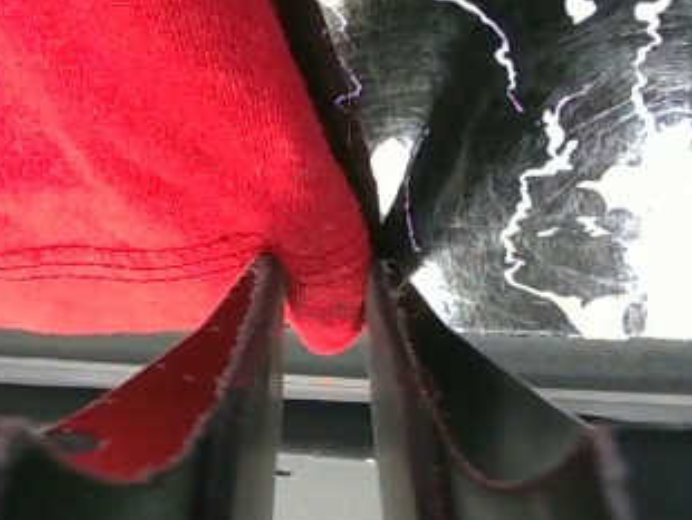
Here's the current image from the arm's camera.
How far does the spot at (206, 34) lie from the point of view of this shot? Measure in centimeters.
approx. 11.2 centimeters
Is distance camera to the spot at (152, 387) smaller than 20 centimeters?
yep
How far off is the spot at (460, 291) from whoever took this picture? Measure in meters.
approx. 0.150 meters
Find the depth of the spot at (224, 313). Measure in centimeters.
approx. 11.9 centimeters
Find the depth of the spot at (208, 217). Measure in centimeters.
approx. 13.8 centimeters
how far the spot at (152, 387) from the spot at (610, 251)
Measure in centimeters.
approx. 7.5 centimeters
